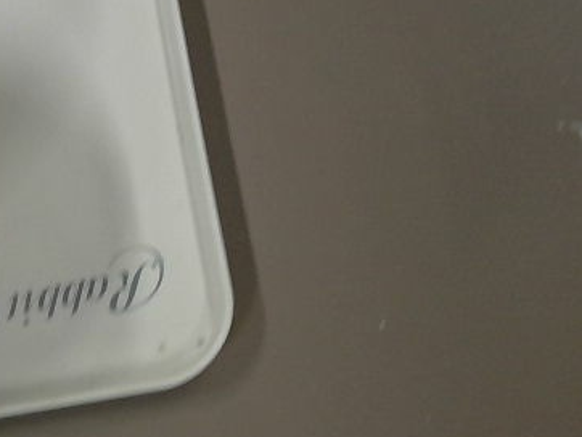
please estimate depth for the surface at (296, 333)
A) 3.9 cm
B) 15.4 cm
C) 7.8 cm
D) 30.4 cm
D) 30.4 cm
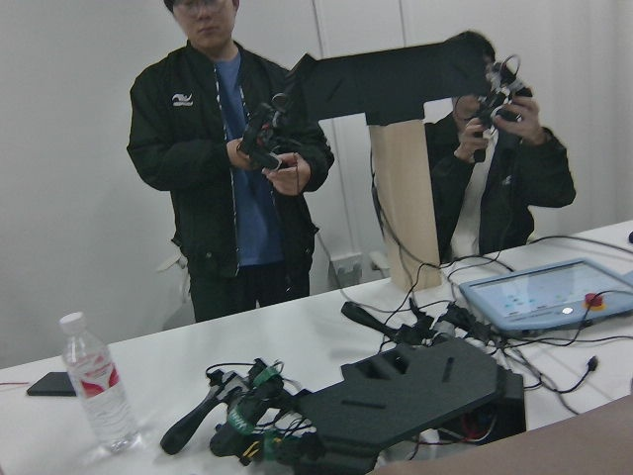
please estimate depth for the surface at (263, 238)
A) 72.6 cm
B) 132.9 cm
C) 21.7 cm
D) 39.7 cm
B) 132.9 cm
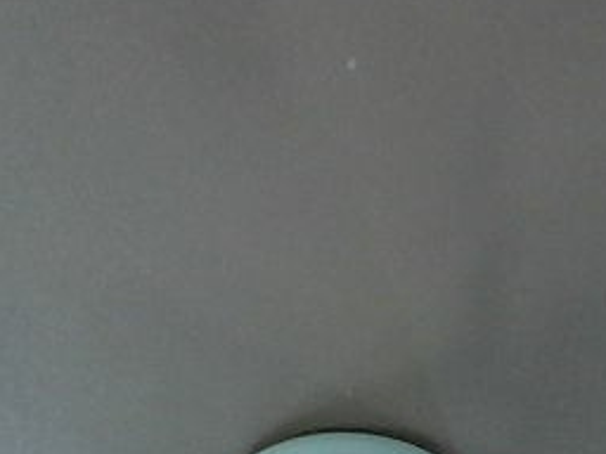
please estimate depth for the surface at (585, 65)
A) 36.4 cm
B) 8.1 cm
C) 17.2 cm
C) 17.2 cm
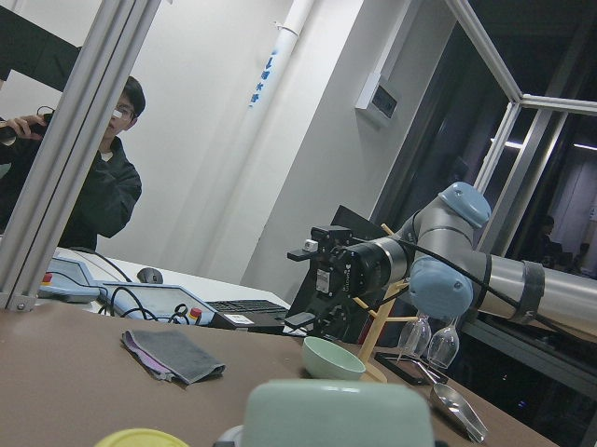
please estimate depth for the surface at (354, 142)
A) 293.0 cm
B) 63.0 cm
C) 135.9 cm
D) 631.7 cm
A) 293.0 cm
